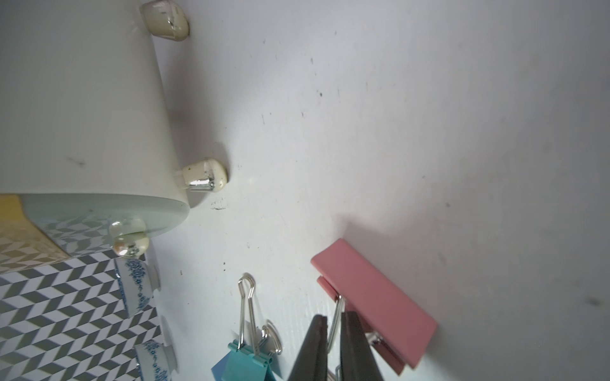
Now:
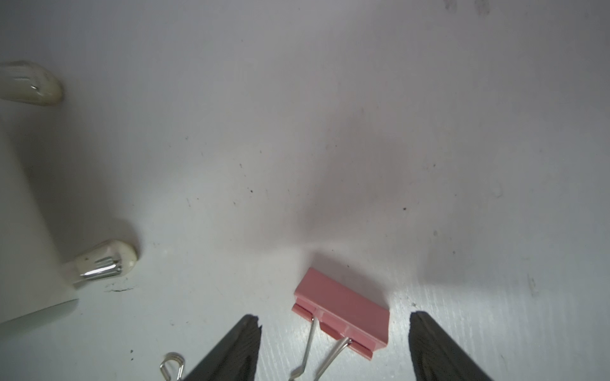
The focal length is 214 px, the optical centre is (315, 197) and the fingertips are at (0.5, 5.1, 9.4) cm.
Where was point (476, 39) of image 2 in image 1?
out of view
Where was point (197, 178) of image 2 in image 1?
[271, 90]
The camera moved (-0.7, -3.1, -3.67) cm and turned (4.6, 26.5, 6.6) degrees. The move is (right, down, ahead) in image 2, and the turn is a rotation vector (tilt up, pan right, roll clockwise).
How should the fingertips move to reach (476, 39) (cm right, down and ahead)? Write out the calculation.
In image 1: out of view, so can't triangulate
Estimated depth ≈ 9.6 cm
Right of the camera ≈ 7.2 cm
Down from the camera ≈ -6.6 cm
From the fingertips = (right, down, depth) − fingertips = (7.2, -6.6, 9.6) − (0.5, 5.1, 9.4) = (6.7, -11.7, 0.2) cm
Would closing now pinch that exact spot? no
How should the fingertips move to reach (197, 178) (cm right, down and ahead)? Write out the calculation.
In image 1: (271, 90)
Lens distortion: small
Without the rotation = (271, 90) rotated by (-4.6, -26.5, -6.6) degrees = (137, 100)
Shift in y = 100 − 178 = -78 px
Pixels from centre = 100 − 197 = -97 px
Depth = (focal length × move down − pixels from centre × move ahead) / shift = (214 × (-3.1) − (-97) × (-3.67)) / (-78) = (-663.4 − 355.99) / (-78) = -1019.39 / (-78) = 13.1 cm
Right of the camera = (x − centre x) × depth / focal length = (197 − 315) × 13.1 / 214 = -7.2 cm
Down from the camera = (y − centre y) × depth / focal length = (178 − 197) × 13.1 / 214 = -1.2 cm
From the fingertips = (right, down, depth) − fingertips = (-7.2, -1.2, 13.1) − (0.5, 5.1, 9.4) = (-7.7, -6.3, 3.7) cm
Would closing now pinch that exact spot? no
